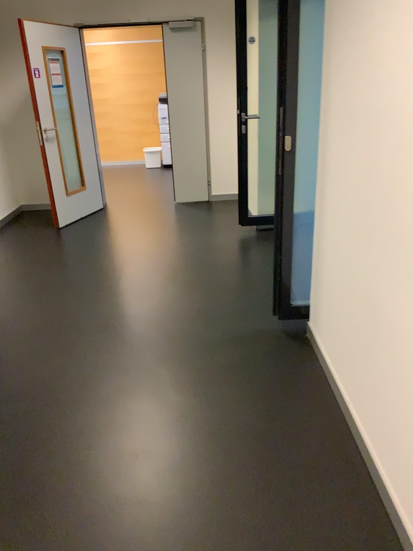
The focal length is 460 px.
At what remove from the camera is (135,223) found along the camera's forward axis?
4.98 m

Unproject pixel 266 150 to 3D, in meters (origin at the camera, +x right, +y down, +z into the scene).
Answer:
(0.54, -1.05, 4.03)

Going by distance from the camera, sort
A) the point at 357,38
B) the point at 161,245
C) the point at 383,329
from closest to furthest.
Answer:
the point at 383,329 < the point at 357,38 < the point at 161,245

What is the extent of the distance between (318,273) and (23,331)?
6.00 feet

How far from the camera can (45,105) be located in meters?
4.56

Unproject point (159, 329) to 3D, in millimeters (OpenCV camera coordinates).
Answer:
(-283, 365, 2789)

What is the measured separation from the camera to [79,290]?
3402mm

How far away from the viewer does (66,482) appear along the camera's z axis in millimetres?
1729

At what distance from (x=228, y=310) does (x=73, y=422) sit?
1.26m

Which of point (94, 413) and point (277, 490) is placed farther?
point (94, 413)

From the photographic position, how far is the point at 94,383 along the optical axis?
231cm

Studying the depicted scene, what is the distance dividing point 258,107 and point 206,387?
2634 mm

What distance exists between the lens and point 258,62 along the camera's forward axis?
3.79 meters

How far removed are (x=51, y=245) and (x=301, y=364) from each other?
9.79ft

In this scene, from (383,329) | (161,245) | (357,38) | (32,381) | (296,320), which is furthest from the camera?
(161,245)

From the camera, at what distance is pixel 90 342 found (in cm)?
269

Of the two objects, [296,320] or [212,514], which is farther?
[296,320]

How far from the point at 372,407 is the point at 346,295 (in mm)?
473

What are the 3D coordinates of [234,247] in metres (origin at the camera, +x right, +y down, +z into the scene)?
(0.26, -0.19, 4.05)

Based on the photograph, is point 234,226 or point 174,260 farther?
point 234,226

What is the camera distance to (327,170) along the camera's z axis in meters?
2.11

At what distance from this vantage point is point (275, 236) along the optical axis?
8.12ft

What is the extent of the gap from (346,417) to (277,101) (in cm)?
148
